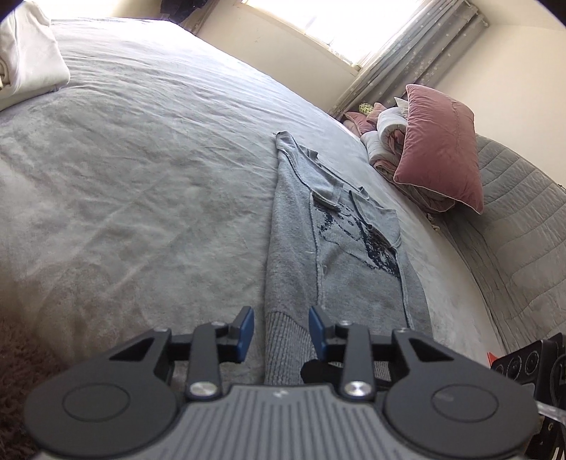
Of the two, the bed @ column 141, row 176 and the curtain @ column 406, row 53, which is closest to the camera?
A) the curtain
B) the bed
B
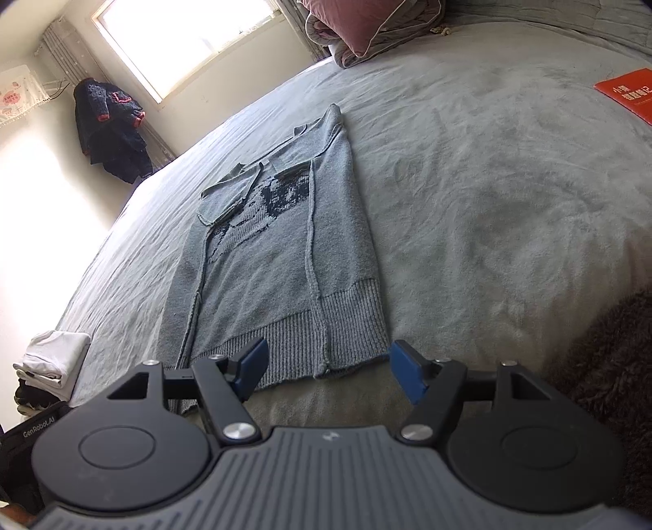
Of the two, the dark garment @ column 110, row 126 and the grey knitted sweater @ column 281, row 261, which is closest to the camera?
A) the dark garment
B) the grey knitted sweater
B
